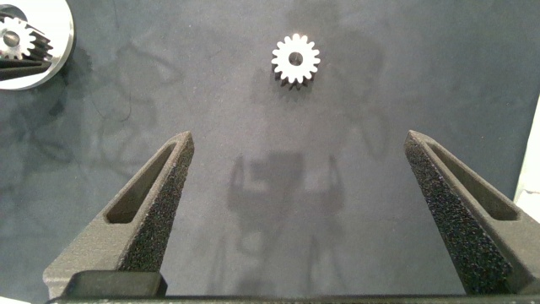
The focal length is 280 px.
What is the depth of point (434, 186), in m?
0.102
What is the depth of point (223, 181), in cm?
31.3
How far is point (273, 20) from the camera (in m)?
0.312
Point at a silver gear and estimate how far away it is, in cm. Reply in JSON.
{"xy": [295, 60], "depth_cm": 30.3}
